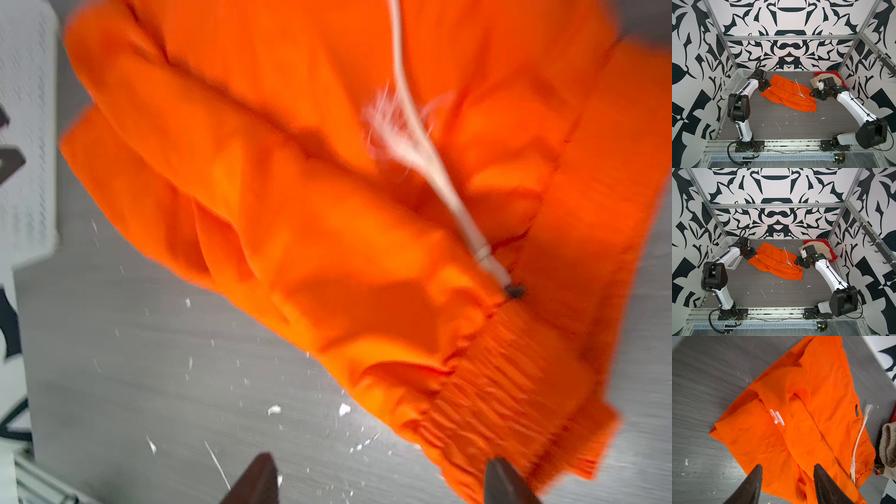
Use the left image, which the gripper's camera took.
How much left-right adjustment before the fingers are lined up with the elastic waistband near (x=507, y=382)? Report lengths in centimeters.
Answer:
right 5.6 cm
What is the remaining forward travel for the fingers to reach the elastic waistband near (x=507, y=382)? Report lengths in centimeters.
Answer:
6.4 cm
